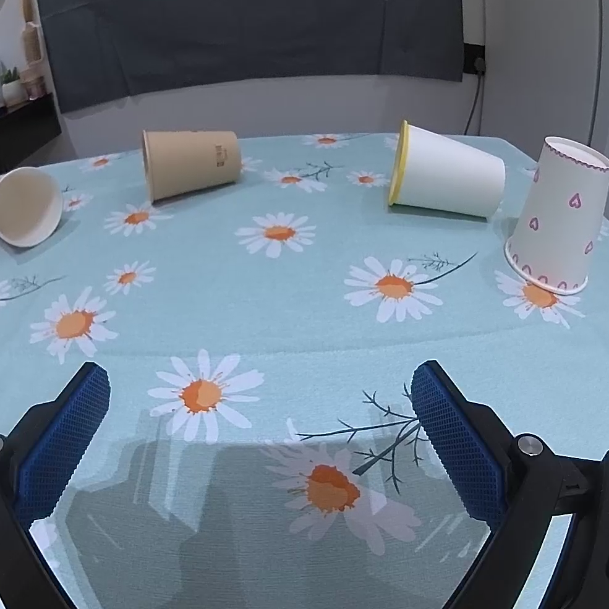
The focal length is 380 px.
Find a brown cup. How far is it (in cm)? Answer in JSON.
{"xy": [192, 165], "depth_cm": 33.0}
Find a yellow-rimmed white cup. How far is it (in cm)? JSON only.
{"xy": [449, 185], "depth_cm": 26.4}
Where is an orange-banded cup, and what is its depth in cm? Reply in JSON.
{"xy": [22, 207], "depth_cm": 30.0}
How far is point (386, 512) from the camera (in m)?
0.12
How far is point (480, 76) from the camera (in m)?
0.84
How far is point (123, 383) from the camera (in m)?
0.18
